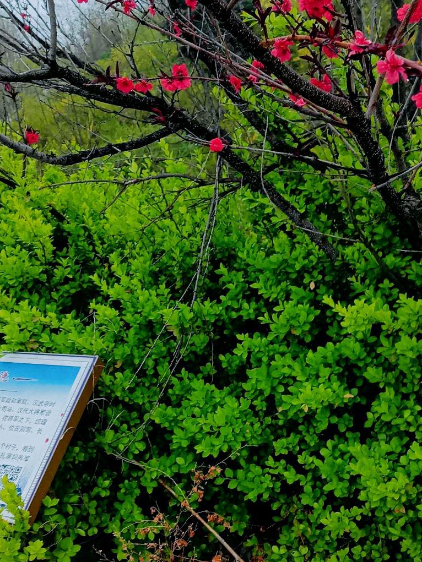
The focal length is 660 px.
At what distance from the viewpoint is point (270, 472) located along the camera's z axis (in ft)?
9.08

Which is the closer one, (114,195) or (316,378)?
(316,378)

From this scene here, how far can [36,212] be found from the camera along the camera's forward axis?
139 inches

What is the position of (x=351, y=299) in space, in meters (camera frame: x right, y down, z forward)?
(0.65, 0.09, 3.07)

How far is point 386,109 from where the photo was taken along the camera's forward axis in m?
3.30

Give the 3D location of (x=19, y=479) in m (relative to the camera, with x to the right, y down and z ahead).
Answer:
(-0.73, 0.76, 2.45)

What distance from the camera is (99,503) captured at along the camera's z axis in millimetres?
2932

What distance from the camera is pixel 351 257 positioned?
2.90m

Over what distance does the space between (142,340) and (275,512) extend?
1077 millimetres

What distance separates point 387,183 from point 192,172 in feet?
6.84

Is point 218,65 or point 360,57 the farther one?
point 218,65

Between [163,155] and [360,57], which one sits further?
[163,155]

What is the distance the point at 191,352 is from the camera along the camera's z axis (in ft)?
10.2

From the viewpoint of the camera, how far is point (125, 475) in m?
3.01

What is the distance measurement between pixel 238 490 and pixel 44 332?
1185 mm

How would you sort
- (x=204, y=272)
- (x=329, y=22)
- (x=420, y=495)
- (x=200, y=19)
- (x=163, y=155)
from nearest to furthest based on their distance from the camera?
(x=329, y=22) < (x=420, y=495) < (x=204, y=272) < (x=200, y=19) < (x=163, y=155)

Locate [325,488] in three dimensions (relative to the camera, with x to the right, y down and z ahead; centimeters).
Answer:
(46, 84, 264)

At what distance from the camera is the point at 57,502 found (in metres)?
2.52

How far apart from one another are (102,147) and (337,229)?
1151mm

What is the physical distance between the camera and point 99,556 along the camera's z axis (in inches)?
122

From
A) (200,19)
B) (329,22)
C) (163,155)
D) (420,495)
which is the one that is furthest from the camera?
(163,155)

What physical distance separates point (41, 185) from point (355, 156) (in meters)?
1.70

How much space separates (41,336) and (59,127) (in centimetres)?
623
